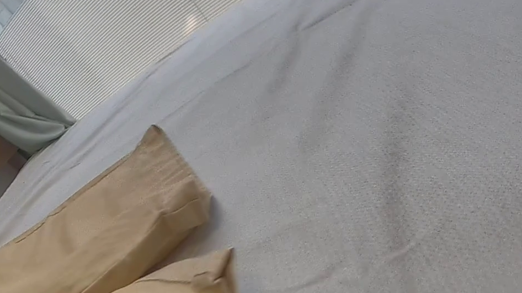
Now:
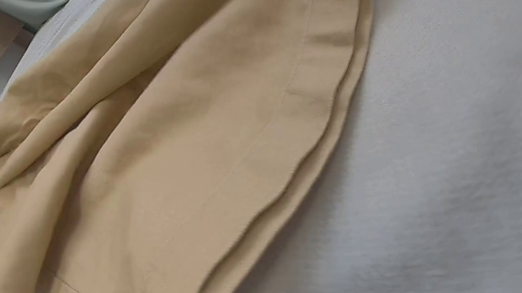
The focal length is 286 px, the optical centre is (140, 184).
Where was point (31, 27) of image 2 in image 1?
[24, 152]
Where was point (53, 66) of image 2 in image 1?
out of view
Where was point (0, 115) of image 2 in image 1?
out of view
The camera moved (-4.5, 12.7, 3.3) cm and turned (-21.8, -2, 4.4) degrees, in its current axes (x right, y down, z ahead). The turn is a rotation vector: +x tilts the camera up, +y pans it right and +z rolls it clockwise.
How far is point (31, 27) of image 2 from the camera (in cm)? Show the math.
Same point in image 1: (24, 152)
Lens distortion: too large to triangulate
Estimated depth ≈ 118.7 cm
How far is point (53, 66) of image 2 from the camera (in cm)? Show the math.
Same point in image 1: out of view, so can't triangulate
Estimated depth ≈ 20.5 cm
